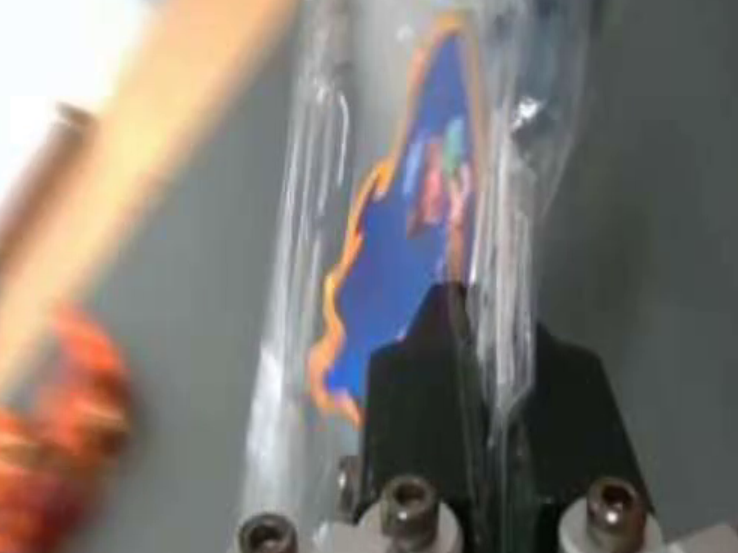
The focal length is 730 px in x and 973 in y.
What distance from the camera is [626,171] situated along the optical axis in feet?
0.603

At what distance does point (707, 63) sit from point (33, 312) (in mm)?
541

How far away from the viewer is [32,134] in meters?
0.680

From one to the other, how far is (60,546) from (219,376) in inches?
4.60

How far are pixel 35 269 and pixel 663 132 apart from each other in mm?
582

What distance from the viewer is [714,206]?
160 millimetres

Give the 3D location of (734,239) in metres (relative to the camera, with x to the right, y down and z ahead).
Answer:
(0.080, -0.006, 0.154)

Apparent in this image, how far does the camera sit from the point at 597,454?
98mm

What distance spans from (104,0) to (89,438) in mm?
515

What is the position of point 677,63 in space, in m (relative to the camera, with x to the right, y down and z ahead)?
(0.080, -0.041, 0.184)

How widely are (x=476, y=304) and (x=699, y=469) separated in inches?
2.27

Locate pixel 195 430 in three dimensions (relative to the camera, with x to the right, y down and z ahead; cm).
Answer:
(-7.2, 4.9, 30.8)

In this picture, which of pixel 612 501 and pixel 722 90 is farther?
pixel 722 90

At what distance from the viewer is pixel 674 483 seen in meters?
0.144

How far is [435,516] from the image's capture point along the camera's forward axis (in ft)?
0.289

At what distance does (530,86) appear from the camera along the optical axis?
12.9cm

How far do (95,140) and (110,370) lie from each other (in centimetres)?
32.7

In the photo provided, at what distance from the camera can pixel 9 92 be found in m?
0.649

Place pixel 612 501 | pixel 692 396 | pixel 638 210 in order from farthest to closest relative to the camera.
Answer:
1. pixel 638 210
2. pixel 692 396
3. pixel 612 501

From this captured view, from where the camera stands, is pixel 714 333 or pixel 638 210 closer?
pixel 714 333

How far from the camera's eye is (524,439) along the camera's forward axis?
102 mm

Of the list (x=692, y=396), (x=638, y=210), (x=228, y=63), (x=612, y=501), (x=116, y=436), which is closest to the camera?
(x=612, y=501)

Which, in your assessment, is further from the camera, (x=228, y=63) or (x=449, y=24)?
(x=228, y=63)
